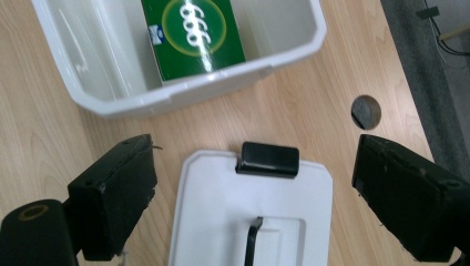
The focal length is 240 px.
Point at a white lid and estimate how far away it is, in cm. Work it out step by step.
Position in the image: (224, 197)
Opposite edges: (176, 207), (329, 218)
Size in the image = sqrt((329 - 176)^2 + (218 - 207)^2) = 153 px
Actual size ≈ 19.0 cm
Depth = focal length * actual size / size in the image = 240 * 19.0 / 153 = 29.8 cm
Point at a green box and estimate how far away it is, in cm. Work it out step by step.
Position in the image: (193, 30)
Opposite edges: (152, 41), (235, 22)
Size in the image = sqrt((235 - 152)^2 + (41 - 22)^2) = 85 px
Actual size ≈ 7.3 cm
Depth = focal length * actual size / size in the image = 240 * 7.3 / 85 = 20.6 cm
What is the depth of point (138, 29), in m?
0.27
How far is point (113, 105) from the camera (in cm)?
13.6
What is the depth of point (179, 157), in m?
0.27
